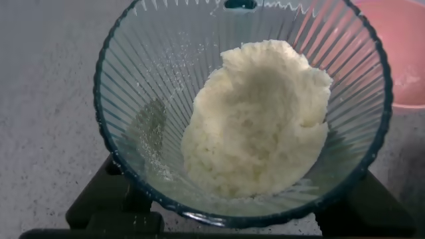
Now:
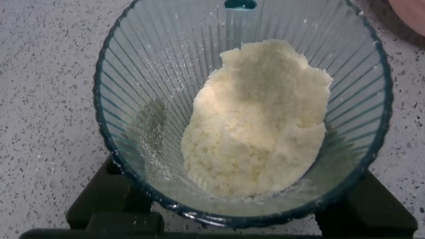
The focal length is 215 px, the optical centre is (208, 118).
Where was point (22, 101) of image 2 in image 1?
[75, 132]
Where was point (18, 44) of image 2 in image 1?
[70, 91]
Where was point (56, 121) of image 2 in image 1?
[102, 148]
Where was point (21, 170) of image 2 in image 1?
[76, 182]
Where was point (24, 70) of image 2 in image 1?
[76, 110]
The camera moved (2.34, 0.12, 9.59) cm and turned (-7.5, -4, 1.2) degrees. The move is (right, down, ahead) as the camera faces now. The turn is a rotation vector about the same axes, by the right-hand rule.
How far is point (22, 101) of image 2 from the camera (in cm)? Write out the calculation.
Same point in image 1: (75, 132)
Lens distortion: small
Corrected for the turn = (75, 132) rotated by (7.5, 4, -1.2) degrees = (95, 106)
Shift in x = 95 − 22 = 73 px
Pixels from centre = 95 − 208 = -113 px
Depth = (focal length × move right − pixels from centre × move ahead) / shift = (215 × 2.34 − (-113) × 9.59) / 73 = (503.1 − (-1083.67)) / 73 = 1586.77 / 73 = 21.7 cm
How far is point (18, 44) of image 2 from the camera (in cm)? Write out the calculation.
Same point in image 1: (70, 91)
Lens distortion: small
Corrected for the turn = (70, 91) rotated by (7.5, 4, -1.2) degrees = (87, 66)
Shift in x = 87 − 18 = 69 px
Pixels from centre = 87 − 208 = -121 px
Depth = (focal length × move right − pixels from centre × move ahead) / shift = (215 × 2.34 − (-121) × 9.59) / 69 = (503.1 − (-1160.39)) / 69 = 1663.49 / 69 = 24.1 cm
